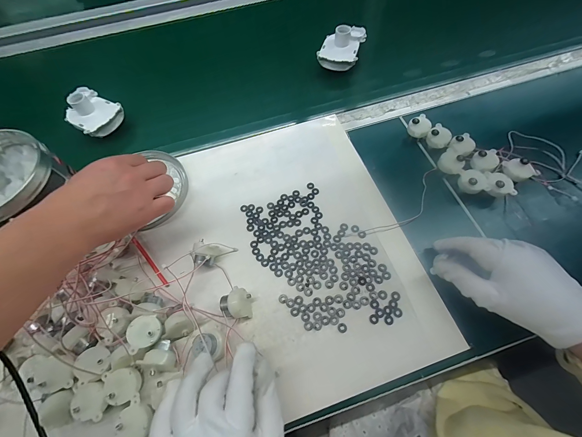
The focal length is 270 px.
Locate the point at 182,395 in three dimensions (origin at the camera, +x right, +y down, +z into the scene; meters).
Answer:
(-0.095, 0.155, 0.233)

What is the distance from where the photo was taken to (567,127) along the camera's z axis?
0.41m

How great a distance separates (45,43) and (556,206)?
1.01 meters

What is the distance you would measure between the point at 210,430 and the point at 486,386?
0.37 m

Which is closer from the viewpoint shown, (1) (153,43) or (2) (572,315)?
(2) (572,315)

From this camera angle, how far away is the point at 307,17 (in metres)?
0.78

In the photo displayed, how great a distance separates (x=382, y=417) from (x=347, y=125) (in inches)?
17.25

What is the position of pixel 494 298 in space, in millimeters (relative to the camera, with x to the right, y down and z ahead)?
(206, 81, 270)

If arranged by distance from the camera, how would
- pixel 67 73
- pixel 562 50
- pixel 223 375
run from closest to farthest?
pixel 223 375, pixel 562 50, pixel 67 73

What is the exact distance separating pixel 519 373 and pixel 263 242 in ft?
1.90

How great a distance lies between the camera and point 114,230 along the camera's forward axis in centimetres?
26.9

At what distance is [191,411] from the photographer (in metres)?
0.23

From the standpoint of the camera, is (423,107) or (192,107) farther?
(192,107)

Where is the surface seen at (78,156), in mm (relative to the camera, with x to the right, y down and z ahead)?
(-626, -183, 784)

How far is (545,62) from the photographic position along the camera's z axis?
477 millimetres

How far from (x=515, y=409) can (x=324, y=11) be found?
0.96 meters

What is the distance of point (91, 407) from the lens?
0.26 meters

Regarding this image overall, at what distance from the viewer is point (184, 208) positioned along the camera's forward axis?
0.39 m

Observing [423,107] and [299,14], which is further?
[299,14]

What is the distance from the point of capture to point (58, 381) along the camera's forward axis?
0.873 ft

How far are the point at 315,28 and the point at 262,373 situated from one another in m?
0.91

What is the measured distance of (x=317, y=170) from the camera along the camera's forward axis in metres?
0.40

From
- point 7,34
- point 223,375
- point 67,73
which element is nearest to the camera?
point 223,375
